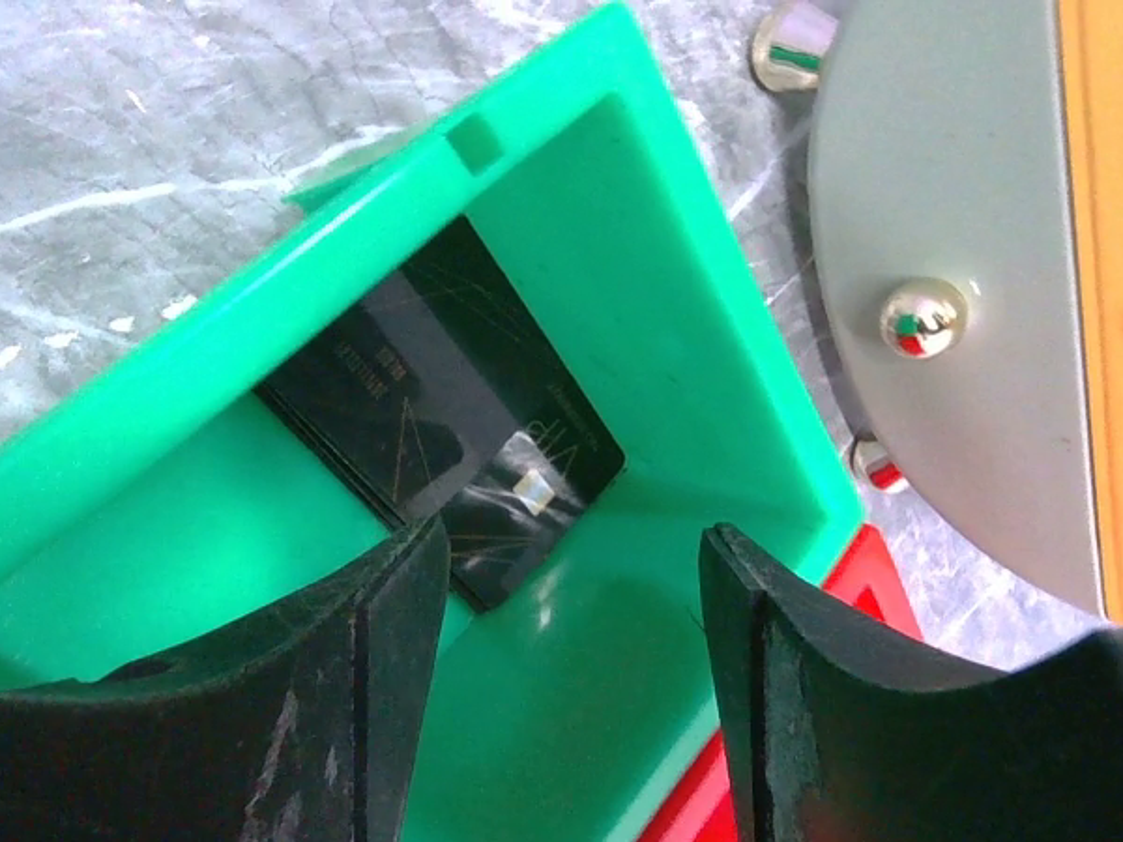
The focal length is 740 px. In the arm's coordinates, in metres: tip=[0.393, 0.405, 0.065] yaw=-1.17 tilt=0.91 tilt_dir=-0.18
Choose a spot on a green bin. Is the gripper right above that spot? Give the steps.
Green bin: pixel (161, 506)
Spot straight below the gripper: (482, 485)
Error right in the image ≈ -0.071 m
Error up in the image ≈ 0.003 m
Image right, in the arm's axes = (cos(yaw), sin(yaw)) = (cos(-1.17), sin(-1.17)) = (0.390, -0.921)
Image up, in the arm's axes = (-sin(yaw), cos(yaw)) = (0.921, 0.390)
Move = error right * image right + error up * image up = -0.071 * (0.390, -0.921) + 0.003 * (0.921, 0.390) = (-0.025, 0.067) m
Goal = tip + move = (0.393, 0.405) + (-0.025, 0.067) = (0.368, 0.472) m
Length of the move = sqrt((-0.025)^2 + 0.067^2) = 0.072 m
Lined up (within 0.02 m)? 0.072 >= 0.02, so no
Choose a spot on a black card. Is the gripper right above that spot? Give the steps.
Black card: pixel (435, 397)
Spot straight below the gripper: (482, 485)
Error right in the image ≈ -0.013 m
Error up in the image ≈ 0.023 m
Image right, in the arm's axes = (cos(yaw), sin(yaw)) = (cos(-1.17), sin(-1.17)) = (0.390, -0.921)
Image up, in the arm's axes = (-sin(yaw), cos(yaw)) = (0.921, 0.390)
Move = error right * image right + error up * image up = -0.013 * (0.390, -0.921) + 0.023 * (0.921, 0.390) = (0.016, 0.021) m
Goal = tip + move = (0.393, 0.405) + (0.016, 0.021) = (0.409, 0.426) m
Length of the move = sqrt(0.016^2 + 0.021^2) = 0.026 m
Lined up (within 0.02 m)? 0.026 >= 0.02, so no
